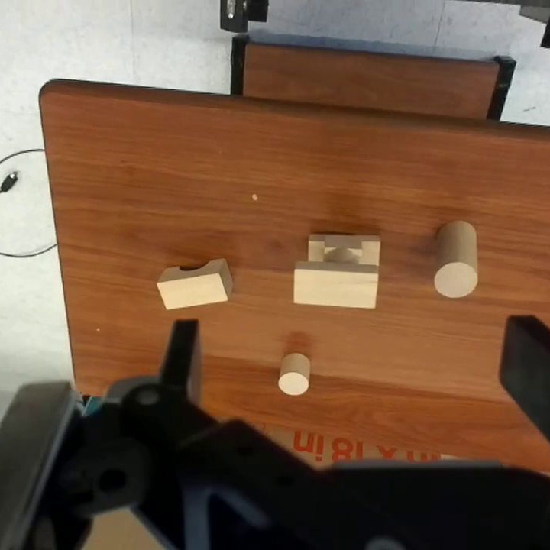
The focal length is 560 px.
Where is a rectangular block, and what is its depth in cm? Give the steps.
Position in the image: (189, 287)
Edges: (159, 290), (230, 278)
Size in pixels = √((230 − 159)² + (290 − 278)²) = 72 px
True size ≈ 6.8 cm
Distance from the camera = focal length × true size / size in pixels = 560 × 6.8 / 72 = 52.9 cm
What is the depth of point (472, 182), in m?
0.445
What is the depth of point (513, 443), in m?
0.579
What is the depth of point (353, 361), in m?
0.560
